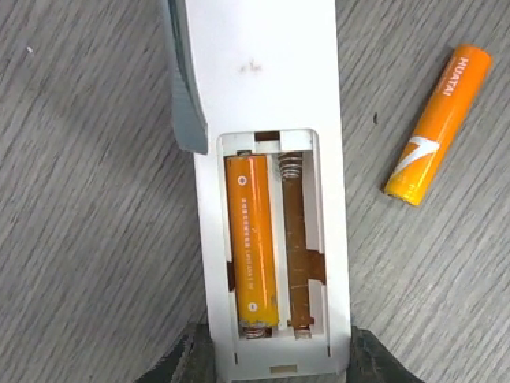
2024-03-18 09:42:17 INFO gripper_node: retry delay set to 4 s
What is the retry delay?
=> The retry delay is 4 s.
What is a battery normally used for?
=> It supplies electrical power to a device.
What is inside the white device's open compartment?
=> One orange battery
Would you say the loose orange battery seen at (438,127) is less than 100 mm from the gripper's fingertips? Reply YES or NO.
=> YES.
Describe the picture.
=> A white device with an open battery compartment holds one orange battery, with another orange battery lying to its right on a grey, wood-grained surface.
